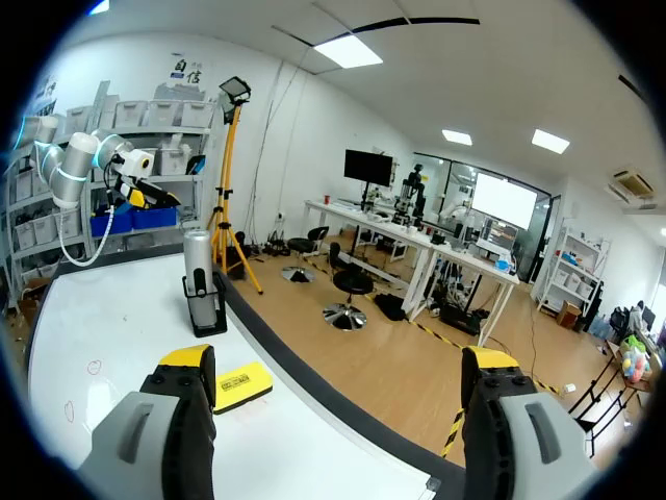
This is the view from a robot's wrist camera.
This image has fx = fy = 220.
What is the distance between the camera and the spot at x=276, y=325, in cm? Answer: Roughly 154.7 cm.
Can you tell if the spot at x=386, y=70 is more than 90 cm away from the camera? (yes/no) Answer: Yes.
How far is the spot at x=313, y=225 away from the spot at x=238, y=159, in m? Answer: Just about 1.570 m.
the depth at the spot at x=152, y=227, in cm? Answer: Somewhere near 131.6 cm.
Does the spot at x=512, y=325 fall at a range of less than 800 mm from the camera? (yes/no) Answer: No.
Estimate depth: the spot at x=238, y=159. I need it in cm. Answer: The depth is 222.2 cm.
